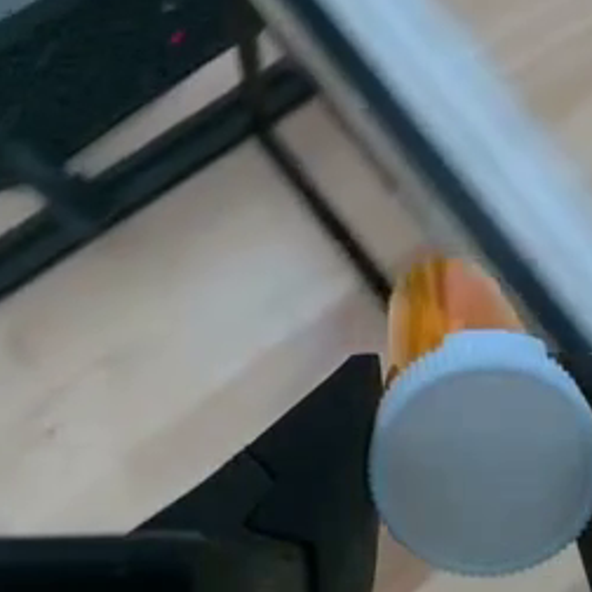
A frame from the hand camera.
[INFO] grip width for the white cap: 3 centimetres.
